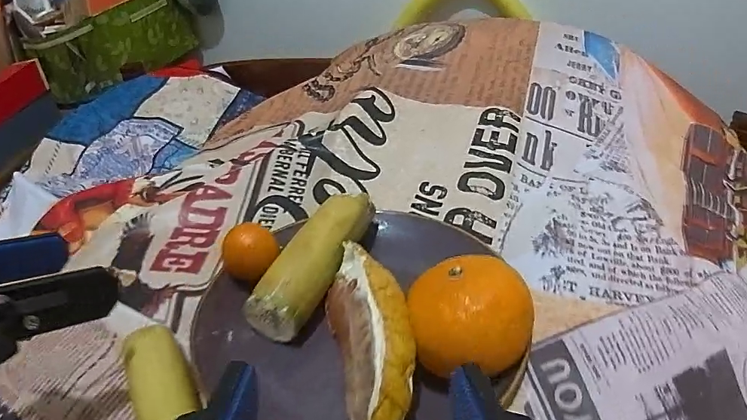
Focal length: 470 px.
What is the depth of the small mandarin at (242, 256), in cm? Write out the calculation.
True size ≈ 3.8 cm
Opposite edges: (230, 275), (264, 227)
Size in the image = √((264 - 230)² + (275 - 227)²) = 59 px
Depth = focal length · true size / size in the image = 470 · 3.8 / 59 = 30.3 cm
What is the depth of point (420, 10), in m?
1.254
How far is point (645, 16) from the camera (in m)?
1.020
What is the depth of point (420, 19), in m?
1.282
